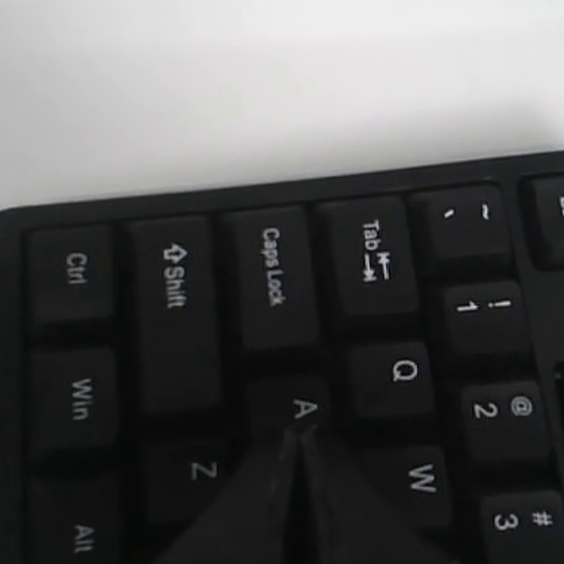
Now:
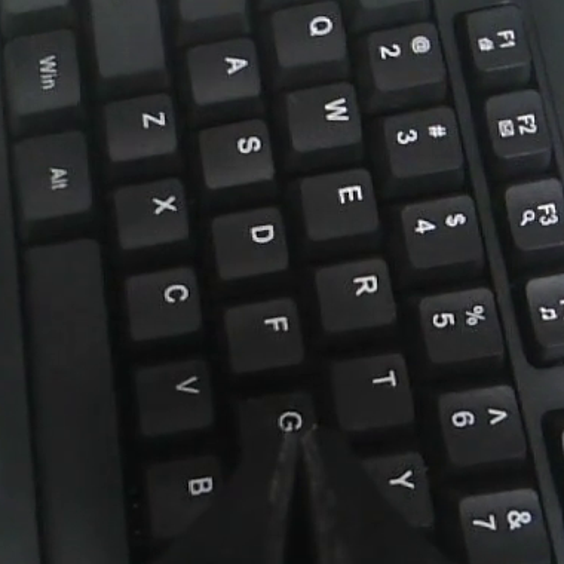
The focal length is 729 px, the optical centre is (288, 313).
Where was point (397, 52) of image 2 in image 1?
[492, 412]
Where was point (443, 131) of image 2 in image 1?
[547, 519]
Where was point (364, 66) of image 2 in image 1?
[454, 424]
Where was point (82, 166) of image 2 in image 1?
[113, 525]
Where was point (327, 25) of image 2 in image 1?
[411, 370]
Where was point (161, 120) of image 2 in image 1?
[212, 472]
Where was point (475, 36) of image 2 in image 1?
out of view
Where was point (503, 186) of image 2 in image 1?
out of view
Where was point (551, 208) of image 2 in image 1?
out of view
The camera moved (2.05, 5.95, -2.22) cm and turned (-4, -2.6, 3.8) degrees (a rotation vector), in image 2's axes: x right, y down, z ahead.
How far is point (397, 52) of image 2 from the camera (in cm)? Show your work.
Match in image 1: (492, 412)
Lens distortion: small
Corrected for the turn = (492, 412) rotated by (4, 2.6, -3.8) degrees = (531, 347)
Shift in y = 347 - 52 = 295 px
Pixels from centre = 347 - 313 = 34 px
Depth = (focal length · move down - pixels from centre · move ahead) / shift = (729 · 5.95 - 34 · (-2.22)) / 295 = (4337.55 - (-75.48)) / 295 = 4413.03 / 295 = 15.0 cm
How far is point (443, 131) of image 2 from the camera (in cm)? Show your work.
Match in image 1: (547, 519)
Lens distortion: small
Corrected for the turn = (547, 519) rotated by (4, 2.6, -3.8) degrees = (592, 450)
Shift in y = 450 - 131 = 319 px
Pixels from centre = 450 - 313 = 137 px
Depth = (focal length · move down - pixels from centre · move ahead) / shift = (729 · 5.95 - 137 · (-2.22)) / 319 = (4337.55 - (-304.14)) / 319 = 4641.69 / 319 = 14.6 cm
